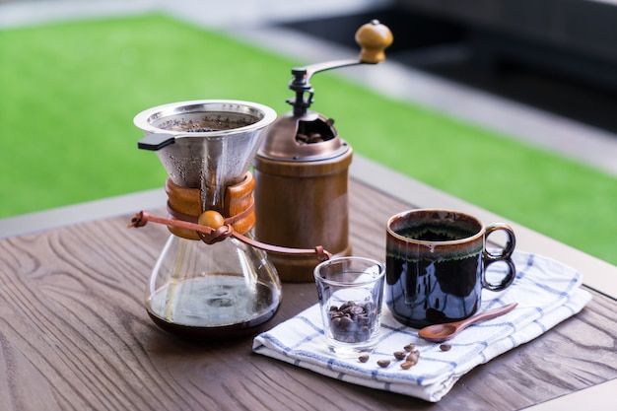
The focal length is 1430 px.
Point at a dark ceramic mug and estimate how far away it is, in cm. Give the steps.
Location: (441, 265)
Endpoints: (385, 291), (513, 231)
Size in pixels = √((513 − 385)² + (291 − 231)²) = 141 px
Physical size ≈ 12.0 cm
Distance = focal length × physical size ÷ size in pixels = 1430 × 12.0 ÷ 141 = 121.7 cm
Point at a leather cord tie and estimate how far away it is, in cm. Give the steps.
Location: (223, 235)
Endpoints: (134, 217), (331, 256)
Size in pixels = √((331 − 134)² + (256 − 217)²) = 201 px
Physical size ≈ 16.7 cm
Distance = focal length × physical size ÷ size in pixels = 1430 × 16.7 ÷ 201 = 118.8 cm
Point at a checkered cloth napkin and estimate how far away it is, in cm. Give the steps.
Location: (436, 364)
Endpoints: (255, 352), (589, 299)
Size in pixels = √((589 − 255)² + (352 − 299)²) = 338 px
Physical size ≈ 28.5 cm
Distance = focal length × physical size ÷ size in pixels = 1430 × 28.5 ÷ 338 = 120.6 cm
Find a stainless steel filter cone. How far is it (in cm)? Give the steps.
Location: (205, 142)
Endpoints: (139, 142), (261, 140)
Size in pixels = √((261 − 139)² + (142 − 140)²) = 122 px
Physical size ≈ 10.2 cm
Distance = focal length × physical size ÷ size in pixels = 1430 × 10.2 ÷ 122 = 119.6 cm
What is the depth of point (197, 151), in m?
1.161
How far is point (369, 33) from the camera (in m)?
1.370
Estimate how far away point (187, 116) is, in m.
1.244
